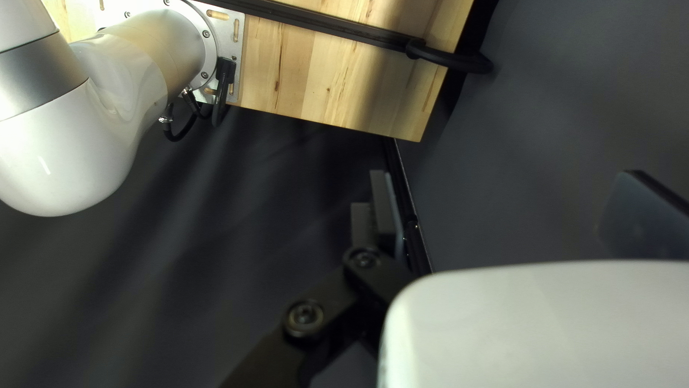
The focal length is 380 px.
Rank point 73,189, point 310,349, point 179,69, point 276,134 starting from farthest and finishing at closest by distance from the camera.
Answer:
point 276,134 → point 179,69 → point 73,189 → point 310,349

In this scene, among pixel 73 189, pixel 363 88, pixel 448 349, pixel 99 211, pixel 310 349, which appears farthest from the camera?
pixel 99 211

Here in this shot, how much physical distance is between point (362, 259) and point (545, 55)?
1.628 ft

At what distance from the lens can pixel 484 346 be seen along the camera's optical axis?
64 millimetres

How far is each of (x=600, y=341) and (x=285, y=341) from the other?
63 millimetres

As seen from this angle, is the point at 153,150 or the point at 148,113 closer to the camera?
the point at 148,113

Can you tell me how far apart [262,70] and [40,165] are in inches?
12.81

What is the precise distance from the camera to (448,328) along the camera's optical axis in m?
0.07

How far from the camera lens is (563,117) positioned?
0.45m

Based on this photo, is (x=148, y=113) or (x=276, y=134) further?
(x=276, y=134)

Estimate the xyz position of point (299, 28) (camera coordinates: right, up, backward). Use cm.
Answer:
(-5.5, 21.6, -50.1)

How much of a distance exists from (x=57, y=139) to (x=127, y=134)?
51 millimetres

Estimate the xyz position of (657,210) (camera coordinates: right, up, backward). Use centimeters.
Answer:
(10.0, -0.6, -12.0)

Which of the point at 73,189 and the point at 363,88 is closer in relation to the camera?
the point at 73,189

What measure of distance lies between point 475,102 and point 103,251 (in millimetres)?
715

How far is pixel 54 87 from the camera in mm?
254

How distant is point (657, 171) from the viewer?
333 mm

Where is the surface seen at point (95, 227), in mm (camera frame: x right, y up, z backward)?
(-469, -67, -727)

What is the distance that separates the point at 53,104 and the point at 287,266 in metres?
0.53

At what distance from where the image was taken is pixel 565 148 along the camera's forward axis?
1.464 ft

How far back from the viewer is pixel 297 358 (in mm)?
86

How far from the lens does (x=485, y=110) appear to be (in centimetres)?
62.4

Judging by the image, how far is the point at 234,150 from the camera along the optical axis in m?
0.95
